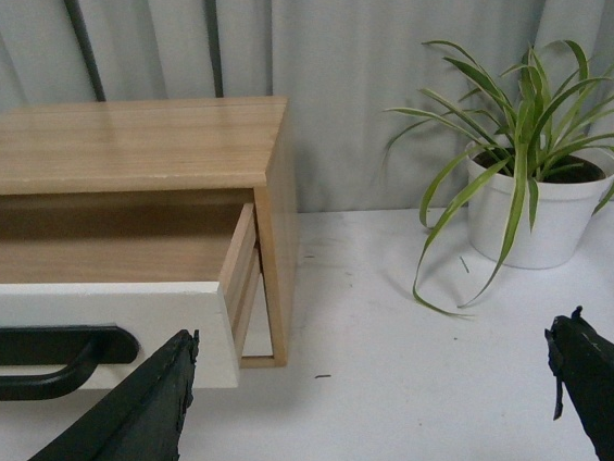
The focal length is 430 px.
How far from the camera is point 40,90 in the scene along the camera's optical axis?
0.59 metres

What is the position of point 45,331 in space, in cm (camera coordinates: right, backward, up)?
(-14.5, -24.1, -5.6)

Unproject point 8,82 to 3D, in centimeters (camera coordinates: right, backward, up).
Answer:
(-40.0, -58.7, 19.9)

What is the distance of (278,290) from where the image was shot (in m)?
0.38

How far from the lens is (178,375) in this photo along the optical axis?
0.09m

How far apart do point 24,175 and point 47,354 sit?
16.5 centimetres

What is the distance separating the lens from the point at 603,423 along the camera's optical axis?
0.267ft

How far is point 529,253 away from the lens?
21.42 inches

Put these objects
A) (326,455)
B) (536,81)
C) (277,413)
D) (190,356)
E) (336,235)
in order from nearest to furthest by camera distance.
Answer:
(190,356) → (326,455) → (277,413) → (536,81) → (336,235)

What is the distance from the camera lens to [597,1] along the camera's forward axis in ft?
1.70

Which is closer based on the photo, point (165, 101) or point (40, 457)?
point (40, 457)

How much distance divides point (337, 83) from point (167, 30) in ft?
0.75

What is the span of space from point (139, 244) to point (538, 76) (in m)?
0.45

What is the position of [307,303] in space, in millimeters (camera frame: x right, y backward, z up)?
(0, -523, -89)

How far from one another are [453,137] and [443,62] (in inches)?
4.39

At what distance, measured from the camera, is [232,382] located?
10.45 inches

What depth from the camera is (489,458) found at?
34.2 cm

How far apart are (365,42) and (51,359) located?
51.0 centimetres

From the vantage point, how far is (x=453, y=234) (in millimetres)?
645

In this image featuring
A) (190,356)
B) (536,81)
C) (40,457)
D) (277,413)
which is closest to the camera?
(40,457)

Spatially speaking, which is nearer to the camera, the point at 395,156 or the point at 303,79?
the point at 303,79

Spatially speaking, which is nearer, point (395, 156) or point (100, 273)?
point (100, 273)

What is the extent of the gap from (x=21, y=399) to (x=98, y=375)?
0.144 feet
